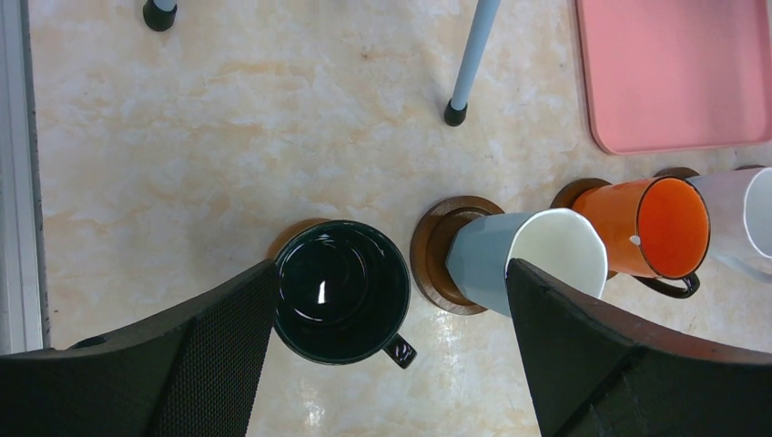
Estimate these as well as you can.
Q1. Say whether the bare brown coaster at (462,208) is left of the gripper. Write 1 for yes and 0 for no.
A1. 0

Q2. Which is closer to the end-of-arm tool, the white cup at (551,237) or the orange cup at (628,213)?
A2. the white cup

